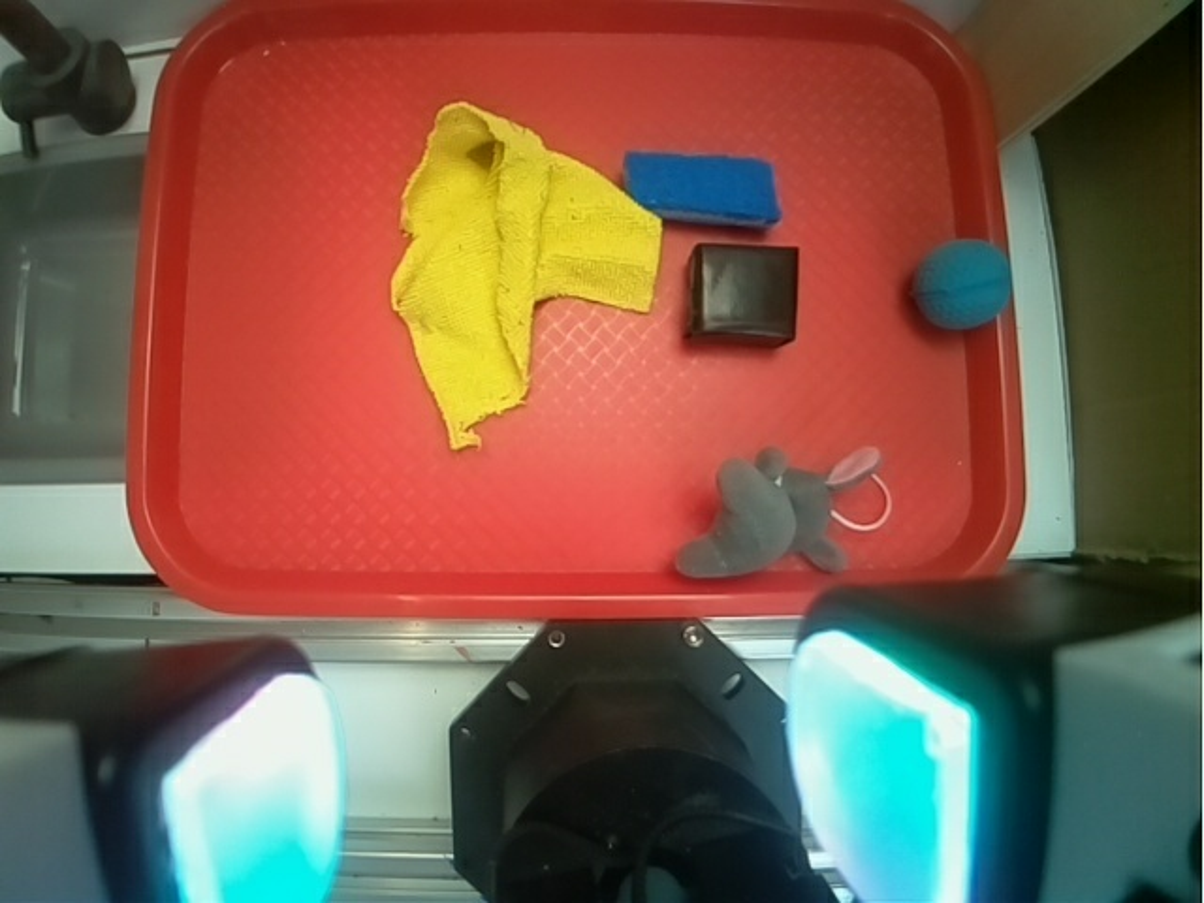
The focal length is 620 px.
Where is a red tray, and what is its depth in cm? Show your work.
Position in the image: (285, 548)
Edge pixels: (136, 308), (911, 308)
Apparent size = 911 - 136 = 775 px
Real size: about 37.2 cm
Depth = focal length * real size / apparent size = 620 * 37.2 / 775 = 29.8 cm
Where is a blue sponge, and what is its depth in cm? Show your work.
Position in the image: (702, 187)
Edge pixels: (625, 183), (775, 195)
Apparent size = sqrt((775 - 625)^2 + (195 - 183)^2) = 150 px
Real size: about 7.0 cm
Depth = focal length * real size / apparent size = 620 * 7.0 / 150 = 28.9 cm
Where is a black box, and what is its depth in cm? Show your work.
Position in the image: (742, 294)
Edge pixels: (688, 293), (795, 297)
Apparent size = sqrt((795 - 688)^2 + (297 - 293)^2) = 107 px
Real size: about 4.8 cm
Depth = focal length * real size / apparent size = 620 * 4.8 / 107 = 27.8 cm
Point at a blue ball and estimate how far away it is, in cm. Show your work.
Position in the image: (964, 286)
Edge pixels: (913, 285), (1011, 285)
Apparent size = 1011 - 913 = 98 px
Real size: about 4.1 cm
Depth = focal length * real size / apparent size = 620 * 4.1 / 98 = 25.9 cm
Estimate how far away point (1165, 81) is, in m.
0.230
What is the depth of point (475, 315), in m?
0.284
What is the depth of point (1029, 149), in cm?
31.4
